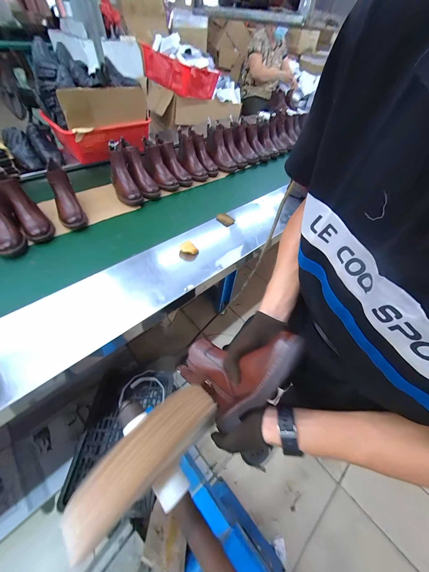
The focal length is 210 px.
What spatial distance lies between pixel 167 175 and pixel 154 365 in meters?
0.992

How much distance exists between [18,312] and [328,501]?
1.405m

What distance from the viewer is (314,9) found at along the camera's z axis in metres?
0.351

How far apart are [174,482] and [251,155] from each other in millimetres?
1429

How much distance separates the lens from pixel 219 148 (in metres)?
1.127

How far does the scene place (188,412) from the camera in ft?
1.019

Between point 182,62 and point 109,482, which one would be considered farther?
point 182,62

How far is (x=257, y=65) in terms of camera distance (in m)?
1.645

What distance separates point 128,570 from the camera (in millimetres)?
568

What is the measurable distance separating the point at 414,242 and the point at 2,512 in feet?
4.802

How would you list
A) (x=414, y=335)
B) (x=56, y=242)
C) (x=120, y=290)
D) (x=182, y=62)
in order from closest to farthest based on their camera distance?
(x=414, y=335)
(x=120, y=290)
(x=56, y=242)
(x=182, y=62)

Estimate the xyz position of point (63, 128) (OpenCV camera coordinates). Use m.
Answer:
(-0.654, -0.684, 0.909)

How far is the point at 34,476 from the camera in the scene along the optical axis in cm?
89.1

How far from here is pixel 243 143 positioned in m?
1.190

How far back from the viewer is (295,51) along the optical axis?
192.8 cm

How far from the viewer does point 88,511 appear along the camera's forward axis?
236 millimetres

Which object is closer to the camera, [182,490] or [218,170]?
[182,490]

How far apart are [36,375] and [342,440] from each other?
58.7cm

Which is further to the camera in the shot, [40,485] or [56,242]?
[40,485]

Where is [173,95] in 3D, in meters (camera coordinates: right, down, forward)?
(-0.253, -1.177, 1.296)

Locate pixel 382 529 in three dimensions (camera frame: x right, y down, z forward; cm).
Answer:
(71.1, 103.4, 88.8)

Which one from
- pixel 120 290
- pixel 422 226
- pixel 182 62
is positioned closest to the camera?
pixel 422 226

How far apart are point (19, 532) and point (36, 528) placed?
5.3 centimetres
